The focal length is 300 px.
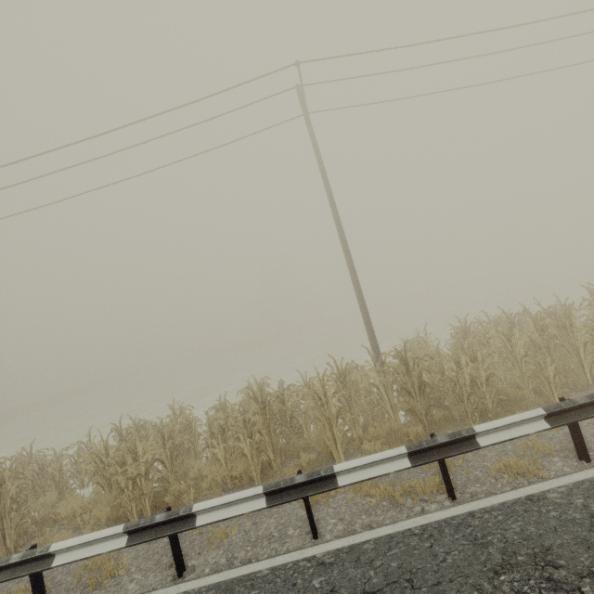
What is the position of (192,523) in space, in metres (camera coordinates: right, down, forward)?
(-1.43, 3.10, 4.06)

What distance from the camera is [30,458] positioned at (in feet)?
30.2

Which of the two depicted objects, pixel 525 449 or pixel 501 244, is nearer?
pixel 525 449

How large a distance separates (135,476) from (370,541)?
194 inches

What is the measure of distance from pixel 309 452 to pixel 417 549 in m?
3.92

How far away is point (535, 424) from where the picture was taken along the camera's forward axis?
412cm

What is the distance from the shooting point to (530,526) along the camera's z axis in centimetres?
330

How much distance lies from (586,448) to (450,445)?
1.99m

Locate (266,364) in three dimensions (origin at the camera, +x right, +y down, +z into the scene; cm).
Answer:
(-323, 720, 3180)

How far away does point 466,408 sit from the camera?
605 cm

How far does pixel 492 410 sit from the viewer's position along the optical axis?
613 centimetres

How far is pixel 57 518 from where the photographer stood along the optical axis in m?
6.91

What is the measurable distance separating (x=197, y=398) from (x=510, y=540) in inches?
883

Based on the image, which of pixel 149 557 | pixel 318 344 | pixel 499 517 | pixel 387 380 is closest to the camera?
pixel 499 517

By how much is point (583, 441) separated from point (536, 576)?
245 cm

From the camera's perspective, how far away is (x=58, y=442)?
20.6m

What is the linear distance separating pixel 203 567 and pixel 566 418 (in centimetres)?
553

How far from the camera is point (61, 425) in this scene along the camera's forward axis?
93.9ft

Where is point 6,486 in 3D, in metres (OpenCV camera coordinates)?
(-6.01, 3.92, 6.14)

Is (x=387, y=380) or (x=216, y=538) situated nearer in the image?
(x=216, y=538)

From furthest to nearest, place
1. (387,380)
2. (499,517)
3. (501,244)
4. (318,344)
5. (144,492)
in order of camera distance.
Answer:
(501,244) > (318,344) > (387,380) > (144,492) > (499,517)
